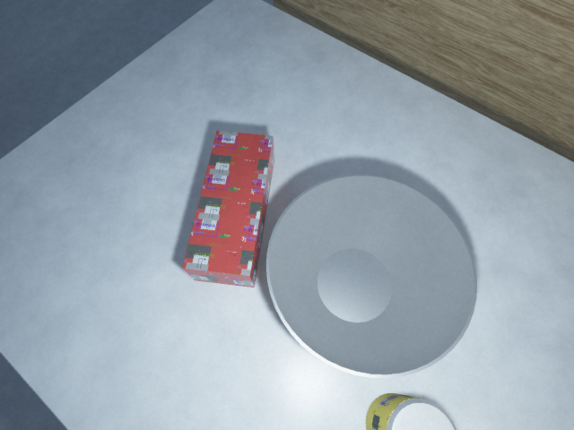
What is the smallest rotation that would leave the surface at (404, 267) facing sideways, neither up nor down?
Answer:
approximately 40 deg
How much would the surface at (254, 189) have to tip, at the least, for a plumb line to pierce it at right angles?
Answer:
approximately 0 deg
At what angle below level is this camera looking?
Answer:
approximately 65 deg
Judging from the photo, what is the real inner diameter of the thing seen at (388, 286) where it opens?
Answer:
approximately 24.9 centimeters
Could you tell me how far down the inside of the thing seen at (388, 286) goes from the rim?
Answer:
approximately 10.9 centimeters
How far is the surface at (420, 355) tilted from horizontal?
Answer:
approximately 66 deg
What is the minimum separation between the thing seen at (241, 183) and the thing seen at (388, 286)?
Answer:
approximately 3.4 centimeters
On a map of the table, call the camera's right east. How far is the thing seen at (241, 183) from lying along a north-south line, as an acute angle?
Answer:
approximately 7 deg
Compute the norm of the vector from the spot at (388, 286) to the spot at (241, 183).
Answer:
approximately 27.0 centimeters
